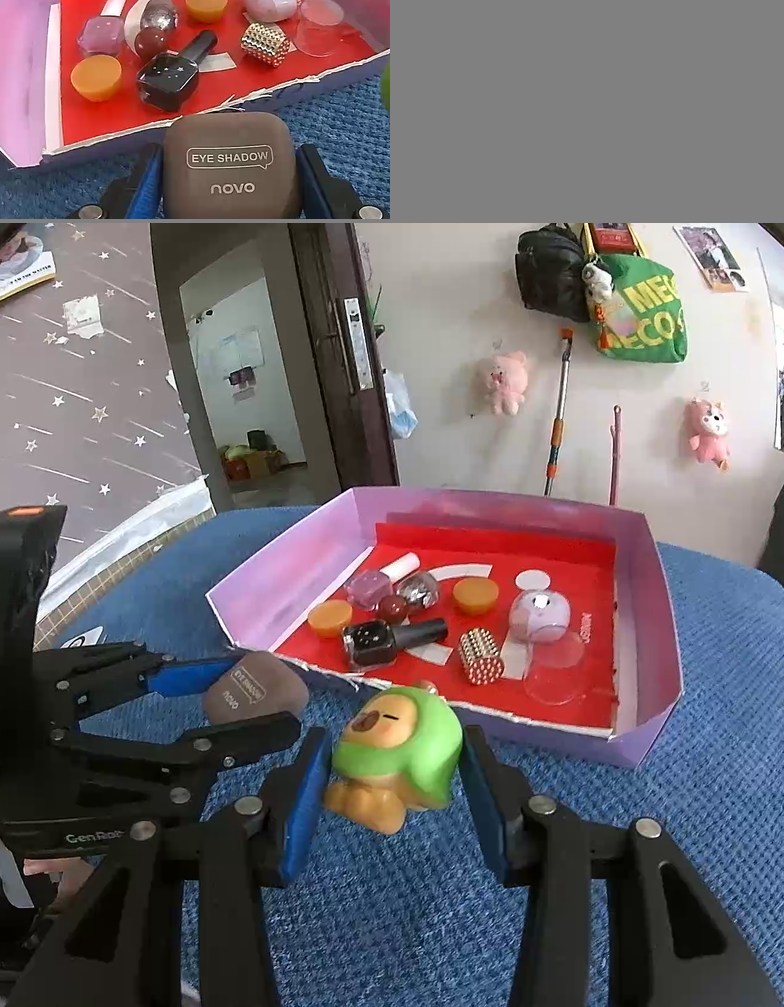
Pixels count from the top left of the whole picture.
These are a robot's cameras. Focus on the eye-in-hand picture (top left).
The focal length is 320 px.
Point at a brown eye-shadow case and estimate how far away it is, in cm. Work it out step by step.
Position in the image: (228, 175)
Edges: (162, 181), (297, 171)
Span in the image = sqrt((297 - 162)^2 + (181 - 171)^2) = 135 px
True span ≈ 4.6 cm
Depth = focal length * true span / span in the image = 320 * 4.6 / 135 = 10.9 cm
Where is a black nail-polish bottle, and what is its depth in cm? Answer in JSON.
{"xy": [171, 73], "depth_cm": 20.4}
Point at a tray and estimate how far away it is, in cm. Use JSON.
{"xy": [8, 51], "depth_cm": 19.2}
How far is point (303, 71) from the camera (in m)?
0.244
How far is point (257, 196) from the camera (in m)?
0.098
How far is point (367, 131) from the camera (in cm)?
20.5
